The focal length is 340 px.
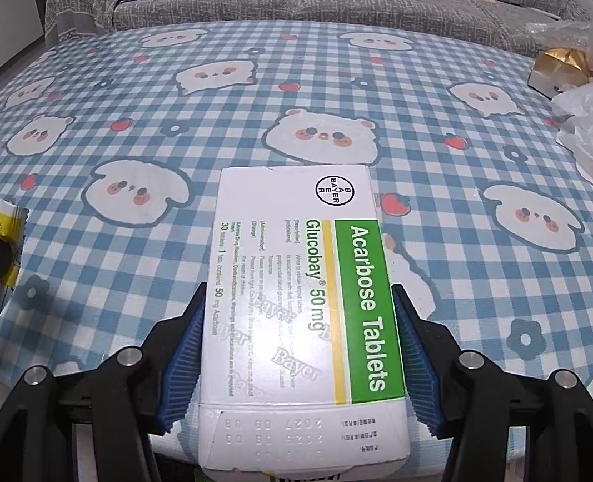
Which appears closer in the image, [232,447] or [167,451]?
[232,447]

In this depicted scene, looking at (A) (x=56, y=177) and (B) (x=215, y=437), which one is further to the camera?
(A) (x=56, y=177)

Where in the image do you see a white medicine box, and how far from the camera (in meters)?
(296, 299), 0.107 meters

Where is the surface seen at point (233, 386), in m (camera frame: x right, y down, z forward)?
(-0.018, 0.043, 0.092)

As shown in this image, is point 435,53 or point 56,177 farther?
point 435,53

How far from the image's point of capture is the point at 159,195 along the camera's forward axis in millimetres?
254

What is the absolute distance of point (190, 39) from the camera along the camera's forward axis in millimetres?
459

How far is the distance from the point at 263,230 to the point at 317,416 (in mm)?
65

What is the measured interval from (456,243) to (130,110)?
35.1cm

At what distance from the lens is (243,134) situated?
300 millimetres

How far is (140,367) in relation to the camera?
0.237ft

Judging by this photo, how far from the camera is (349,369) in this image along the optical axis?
0.10 meters

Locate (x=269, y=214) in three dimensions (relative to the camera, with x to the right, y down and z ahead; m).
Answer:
(-0.010, -0.010, 0.124)

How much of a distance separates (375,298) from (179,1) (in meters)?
1.10

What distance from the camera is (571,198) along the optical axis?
0.844ft

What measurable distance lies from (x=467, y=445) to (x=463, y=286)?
0.18 m

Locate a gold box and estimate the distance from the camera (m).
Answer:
(561, 64), 0.335 m

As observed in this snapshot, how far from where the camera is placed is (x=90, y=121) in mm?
323

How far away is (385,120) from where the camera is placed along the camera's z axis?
316 mm
